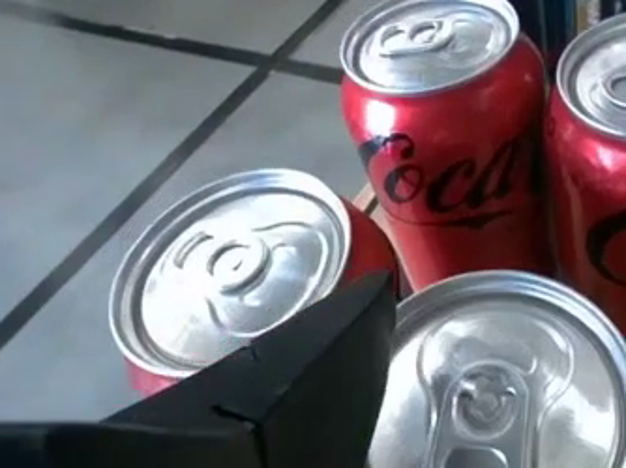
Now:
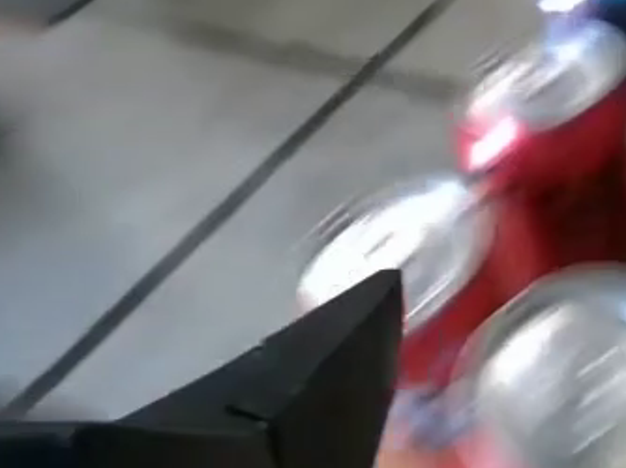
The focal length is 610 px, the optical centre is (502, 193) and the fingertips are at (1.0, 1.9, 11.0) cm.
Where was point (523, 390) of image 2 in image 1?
[426, 415]
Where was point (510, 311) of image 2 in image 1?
[406, 313]
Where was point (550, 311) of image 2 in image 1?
[453, 313]
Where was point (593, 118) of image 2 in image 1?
[504, 74]
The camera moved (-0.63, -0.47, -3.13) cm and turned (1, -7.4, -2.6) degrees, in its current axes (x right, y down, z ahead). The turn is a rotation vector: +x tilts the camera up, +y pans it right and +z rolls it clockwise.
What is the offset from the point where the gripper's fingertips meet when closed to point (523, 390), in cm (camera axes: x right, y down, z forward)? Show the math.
Match in image 1: (426, 415)
Lens distortion: small
Without the rotation = (426, 415) rotated by (-1, 7.4, 2.6) degrees = (495, 423)
Disparity in y = 423 − 390 = 33 px
Pixels from centre = 423 − 193 = 230 px
Depth = (focal length × move down − pixels from centre × move ahead) ÷ disparity = (610 × (-0.47) − 230 × (-3.13)) ÷ 33 = (-286.7 − (-719.9)) ÷ 33 = 433.2 ÷ 33 = 13.1 cm
Right of the camera = (x − centre x) × depth ÷ focal length = (523 − 502) × 13.1 ÷ 610 = 0.5 cm
Down from the camera = (y − centre y) × depth ÷ focal length = (390 − 193) × 13.1 ÷ 610 = 4.2 cm
Offset = (right, down, depth) − fingertips = (0.5, 4.2, 13.1) − (1.0, 1.9, 11.0) = (-0.5, 2.3, 2.1) cm
If I closed now, would that point be between the fingertips? no
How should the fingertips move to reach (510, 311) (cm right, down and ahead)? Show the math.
Match in image 1: (406, 313)
Lens distortion: small
Without the rotation = (406, 313) rotated by (-1, 7.4, 2.6) degrees = (480, 320)
Disparity in x = 480 − 510 = -30 px
Pixels from centre = 480 − 502 = -22 px
Depth = (focal length × move right − pixels from centre × move ahead) ÷ disparity = (610 × (-0.63) − (-22) × (-3.13)) ÷ (-30) = (-384.3 − 68.86) ÷ (-30) = -453.16 ÷ (-30) = 15.1 cm
Right of the camera = (x − centre x) × depth ÷ focal length = (510 − 502) × 15.1 ÷ 610 = 0.2 cm
Down from the camera = (y − centre y) × depth ÷ focal length = (311 − 193) × 15.1 ÷ 610 = 2.9 cm
Offset = (right, down, depth) − fingertips = (0.2, 2.9, 15.1) − (1.0, 1.9, 11.0) = (-0.8, 1.0, 4.1) cm
If I closed now, would that point be between the fingertips? no
